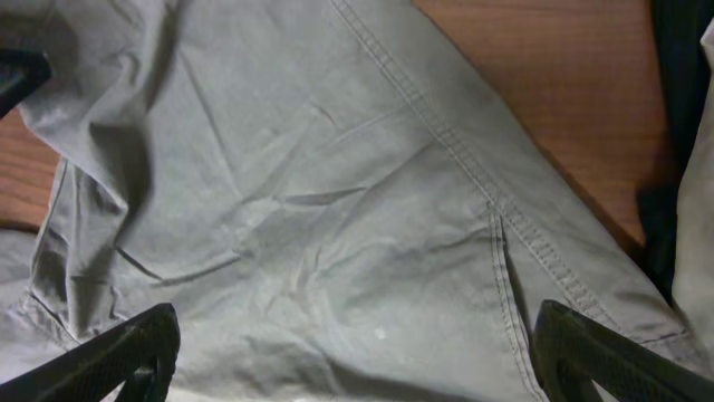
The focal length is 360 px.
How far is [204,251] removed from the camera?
0.884 ft

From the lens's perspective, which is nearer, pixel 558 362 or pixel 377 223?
pixel 558 362

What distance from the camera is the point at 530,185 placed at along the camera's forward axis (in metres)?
0.232

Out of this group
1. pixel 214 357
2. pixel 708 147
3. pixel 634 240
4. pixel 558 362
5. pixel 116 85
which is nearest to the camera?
pixel 558 362

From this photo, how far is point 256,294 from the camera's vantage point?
262 mm

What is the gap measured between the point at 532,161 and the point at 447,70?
8.2 centimetres

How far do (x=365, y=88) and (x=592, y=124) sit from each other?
0.487 feet

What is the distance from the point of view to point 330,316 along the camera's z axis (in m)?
0.252

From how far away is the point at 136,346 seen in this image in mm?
77

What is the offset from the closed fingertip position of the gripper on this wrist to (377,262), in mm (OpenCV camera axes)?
(17, 8, 153)

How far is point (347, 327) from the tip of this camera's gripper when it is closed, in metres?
0.164

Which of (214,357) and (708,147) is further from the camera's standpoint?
(214,357)

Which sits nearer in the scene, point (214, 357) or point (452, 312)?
point (452, 312)

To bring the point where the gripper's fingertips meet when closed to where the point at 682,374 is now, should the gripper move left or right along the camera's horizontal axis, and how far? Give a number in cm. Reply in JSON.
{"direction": "right", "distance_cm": 5.6}

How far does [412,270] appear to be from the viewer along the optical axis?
243mm

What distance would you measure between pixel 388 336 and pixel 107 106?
28.1 cm

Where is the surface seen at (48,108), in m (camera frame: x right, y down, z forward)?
(-0.243, -0.072, 0.286)

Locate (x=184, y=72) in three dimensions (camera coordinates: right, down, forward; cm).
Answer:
(-13.0, -9.8, 27.7)

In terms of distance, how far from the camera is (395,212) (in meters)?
0.246

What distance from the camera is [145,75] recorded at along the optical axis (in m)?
0.283

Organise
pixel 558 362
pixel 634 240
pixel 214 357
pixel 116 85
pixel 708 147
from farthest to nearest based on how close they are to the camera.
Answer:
pixel 116 85 → pixel 214 357 → pixel 634 240 → pixel 708 147 → pixel 558 362

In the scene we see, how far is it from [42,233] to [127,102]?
130 mm

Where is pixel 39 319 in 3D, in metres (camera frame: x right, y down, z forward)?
(-0.256, 0.098, 0.292)

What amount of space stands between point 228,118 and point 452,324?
21.6 cm

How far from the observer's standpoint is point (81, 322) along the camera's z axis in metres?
0.285

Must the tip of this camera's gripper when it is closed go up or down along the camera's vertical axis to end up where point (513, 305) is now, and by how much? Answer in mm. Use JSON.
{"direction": "down", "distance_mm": 33}

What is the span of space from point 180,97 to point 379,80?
154mm
